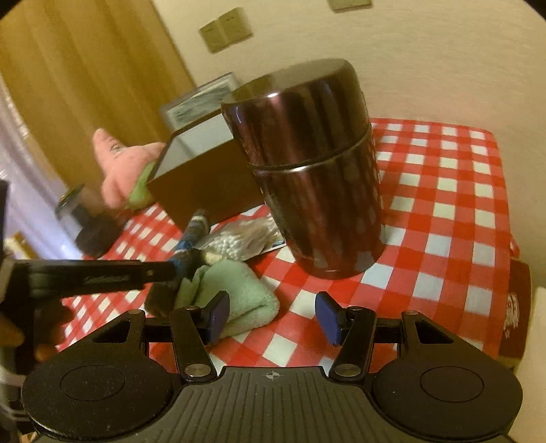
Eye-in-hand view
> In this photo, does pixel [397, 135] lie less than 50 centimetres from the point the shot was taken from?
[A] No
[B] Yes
[B] Yes
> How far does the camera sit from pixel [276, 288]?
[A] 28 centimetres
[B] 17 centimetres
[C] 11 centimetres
[A] 28 centimetres
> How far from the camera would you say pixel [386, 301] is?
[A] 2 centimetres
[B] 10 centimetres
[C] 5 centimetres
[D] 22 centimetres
[D] 22 centimetres
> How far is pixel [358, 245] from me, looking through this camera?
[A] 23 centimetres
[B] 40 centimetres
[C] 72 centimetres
[A] 23 centimetres
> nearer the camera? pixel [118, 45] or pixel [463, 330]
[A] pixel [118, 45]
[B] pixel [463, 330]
[B] pixel [463, 330]
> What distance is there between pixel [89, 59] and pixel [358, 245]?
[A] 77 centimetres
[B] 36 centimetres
[A] 77 centimetres
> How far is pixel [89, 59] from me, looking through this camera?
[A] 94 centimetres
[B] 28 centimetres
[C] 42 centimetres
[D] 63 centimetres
[C] 42 centimetres
